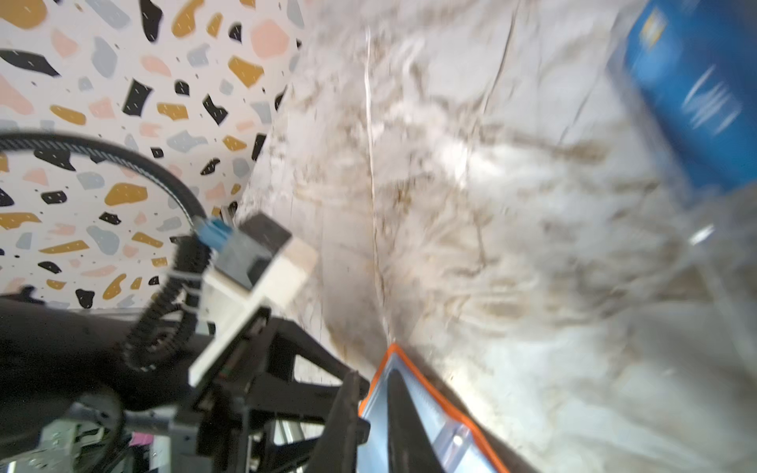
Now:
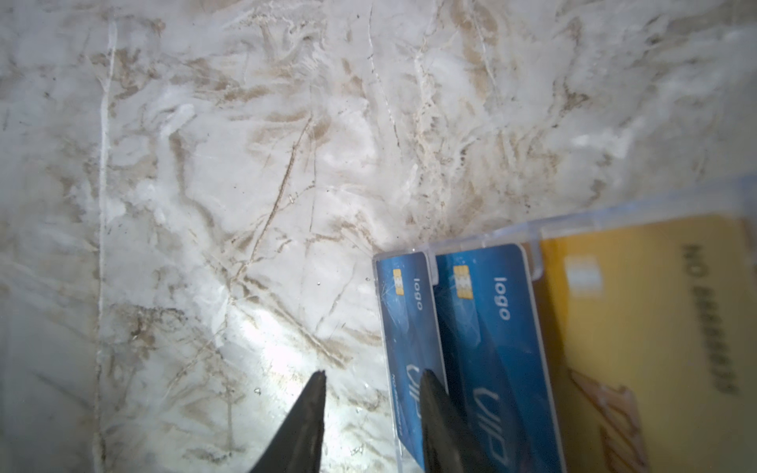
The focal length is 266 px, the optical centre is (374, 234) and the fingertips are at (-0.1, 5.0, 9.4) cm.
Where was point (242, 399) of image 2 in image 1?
[490, 220]
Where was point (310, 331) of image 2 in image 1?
[554, 142]
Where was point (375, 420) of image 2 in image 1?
[657, 198]
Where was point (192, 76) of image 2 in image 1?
[421, 22]
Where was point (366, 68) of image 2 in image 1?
out of view
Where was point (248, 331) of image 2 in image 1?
[488, 168]
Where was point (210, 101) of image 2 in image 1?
[436, 29]
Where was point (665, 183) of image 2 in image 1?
out of view
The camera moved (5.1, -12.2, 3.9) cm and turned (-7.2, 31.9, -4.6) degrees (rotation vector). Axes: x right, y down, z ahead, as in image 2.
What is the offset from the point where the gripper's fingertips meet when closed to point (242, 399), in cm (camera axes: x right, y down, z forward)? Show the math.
In image 1: (490, 220)
Lens distortion: small
With the camera's turn undone = (490, 220) rotated by (7.2, -31.9, 4.6) degrees = (337, 191)
Shift in y = 191 - 399 = -208 px
Pixels from centre = 191 - 234 = -43 px
Depth = (focal length × move down - pixels from centre × move ahead) / shift = (266 × (-12.2) - (-43) × 3.9) / (-208) = (-3245.2 - (-167.7)) / (-208) = -3077.5 / (-208) = 14.8 cm
Right of the camera ≈ -7.3 cm
Down from the camera ≈ 8.6 cm
From the fingertips = (right, down, depth) - fingertips = (-7.3, 8.6, 14.8) - (-0.1, 5.0, 9.4) = (-7.2, 3.6, 5.4) cm
Between the fingers? no
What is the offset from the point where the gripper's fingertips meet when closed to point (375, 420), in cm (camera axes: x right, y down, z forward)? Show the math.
In image 1: (657, 198)
Lens distortion: small
With the camera's turn undone = (657, 198) rotated by (7.2, -31.9, 4.6) degrees = (449, 190)
Shift in y = 190 - 420 = -230 px
Pixels from centre = 190 - 234 = -44 px
Depth = (focal length × move down - pixels from centre × move ahead) / shift = (266 × (-12.2) - (-44) × 3.9) / (-230) = (-3245.2 - (-171.6)) / (-230) = -3073.6 / (-230) = 13.4 cm
Right of the camera ≈ 0.1 cm
Down from the camera ≈ 8.8 cm
From the fingertips = (right, down, depth) - fingertips = (0.1, 8.8, 13.4) - (-0.1, 5.0, 9.4) = (0.2, 3.8, 4.0) cm
Between the fingers? no
